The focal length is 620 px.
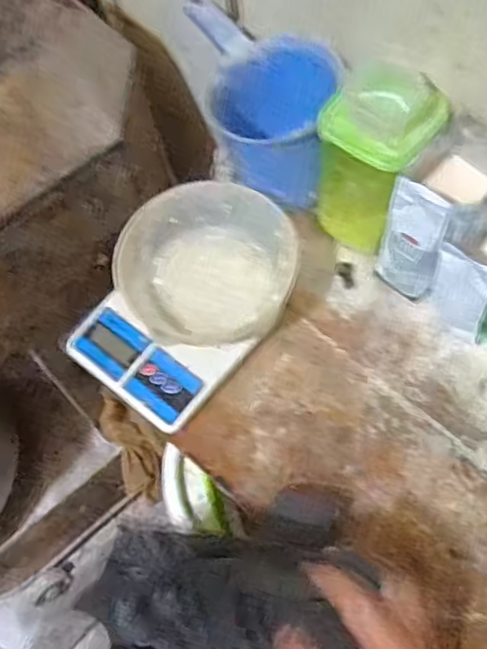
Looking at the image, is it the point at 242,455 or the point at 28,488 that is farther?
the point at 28,488

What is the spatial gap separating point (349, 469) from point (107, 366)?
0.267m

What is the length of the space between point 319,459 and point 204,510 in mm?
230

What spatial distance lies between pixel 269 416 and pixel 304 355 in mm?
77

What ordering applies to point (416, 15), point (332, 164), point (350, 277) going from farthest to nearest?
point (350, 277) > point (332, 164) > point (416, 15)

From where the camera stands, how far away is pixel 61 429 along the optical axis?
49.19 inches

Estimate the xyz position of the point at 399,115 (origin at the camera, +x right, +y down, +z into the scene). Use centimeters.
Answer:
(13.7, -17.9, 56.8)

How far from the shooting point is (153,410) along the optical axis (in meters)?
0.616

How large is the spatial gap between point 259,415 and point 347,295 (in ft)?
0.544

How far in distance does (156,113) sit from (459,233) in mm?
592

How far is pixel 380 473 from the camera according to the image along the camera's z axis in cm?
59.0

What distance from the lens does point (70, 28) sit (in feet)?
2.206

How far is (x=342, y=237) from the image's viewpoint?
0.702 m

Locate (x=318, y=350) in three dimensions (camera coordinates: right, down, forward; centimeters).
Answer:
(7.8, 2.9, 65.2)

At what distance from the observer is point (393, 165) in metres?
0.571

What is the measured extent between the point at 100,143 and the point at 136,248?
14.5 cm

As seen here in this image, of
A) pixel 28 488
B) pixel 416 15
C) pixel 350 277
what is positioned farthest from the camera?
pixel 28 488

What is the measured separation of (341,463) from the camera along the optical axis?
1.955 feet

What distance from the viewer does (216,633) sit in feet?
1.655

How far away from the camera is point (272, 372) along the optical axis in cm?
64.7

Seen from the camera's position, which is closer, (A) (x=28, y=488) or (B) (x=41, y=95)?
(B) (x=41, y=95)

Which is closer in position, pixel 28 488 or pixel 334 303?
pixel 334 303

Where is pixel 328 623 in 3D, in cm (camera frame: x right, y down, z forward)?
(5.9, 20.7, 40.8)
